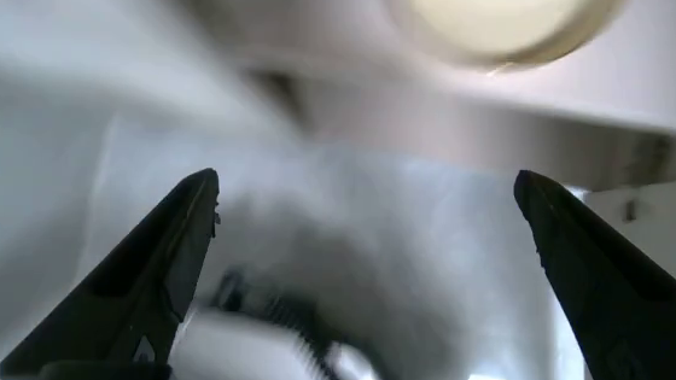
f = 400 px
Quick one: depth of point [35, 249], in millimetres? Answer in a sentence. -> The estimated depth of point [35, 249] from the camera is 678mm.
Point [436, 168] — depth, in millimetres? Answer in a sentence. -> Point [436, 168] lies at roughly 675mm from the camera.
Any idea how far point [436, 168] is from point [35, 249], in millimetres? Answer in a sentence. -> From point [436, 168] to point [35, 249] it is 700mm.
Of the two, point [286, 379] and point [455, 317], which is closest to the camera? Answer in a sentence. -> Checking point [286, 379] against point [455, 317], the one with less depth is point [286, 379].
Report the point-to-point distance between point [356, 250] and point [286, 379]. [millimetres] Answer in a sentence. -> Going straight from point [356, 250] to point [286, 379] covers 278mm.
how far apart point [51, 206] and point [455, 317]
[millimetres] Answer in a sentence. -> The segment joining point [51, 206] and point [455, 317] has a length of 717mm.
